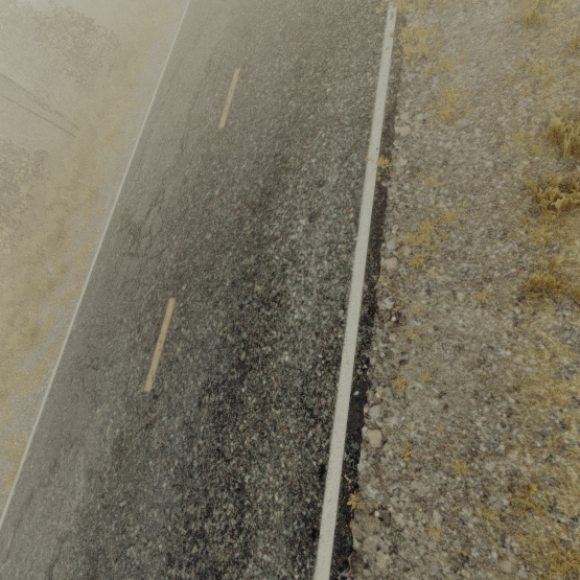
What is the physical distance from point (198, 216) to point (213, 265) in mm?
1367

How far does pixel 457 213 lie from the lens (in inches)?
184

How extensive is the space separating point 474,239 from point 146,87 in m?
11.5

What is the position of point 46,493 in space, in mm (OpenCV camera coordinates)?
(-4874, 4052, 6590)

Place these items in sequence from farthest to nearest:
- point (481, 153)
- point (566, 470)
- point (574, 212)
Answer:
point (481, 153) > point (574, 212) > point (566, 470)

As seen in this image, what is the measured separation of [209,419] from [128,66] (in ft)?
42.8

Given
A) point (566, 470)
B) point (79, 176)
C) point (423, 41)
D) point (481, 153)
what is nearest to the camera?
point (566, 470)

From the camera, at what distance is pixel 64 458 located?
6645 mm

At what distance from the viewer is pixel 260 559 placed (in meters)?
4.34

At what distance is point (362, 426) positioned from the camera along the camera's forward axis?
14.4 ft

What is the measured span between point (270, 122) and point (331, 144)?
1695 millimetres

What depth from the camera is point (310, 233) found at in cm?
548

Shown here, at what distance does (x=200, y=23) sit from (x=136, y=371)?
10.4 m

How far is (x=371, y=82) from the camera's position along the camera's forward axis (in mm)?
5915

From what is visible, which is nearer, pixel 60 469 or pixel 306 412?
pixel 306 412

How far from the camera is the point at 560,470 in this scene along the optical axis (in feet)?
11.4

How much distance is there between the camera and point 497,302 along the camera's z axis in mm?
4150

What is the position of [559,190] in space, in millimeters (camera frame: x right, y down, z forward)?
(3030, -1132, 3902)

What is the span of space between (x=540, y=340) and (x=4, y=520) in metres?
10.4

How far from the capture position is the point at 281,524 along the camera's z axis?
14.3ft

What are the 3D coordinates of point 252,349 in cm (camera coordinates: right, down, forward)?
(-61, 93, 531)

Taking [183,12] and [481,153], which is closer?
[481,153]

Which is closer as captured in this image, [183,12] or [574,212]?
[574,212]
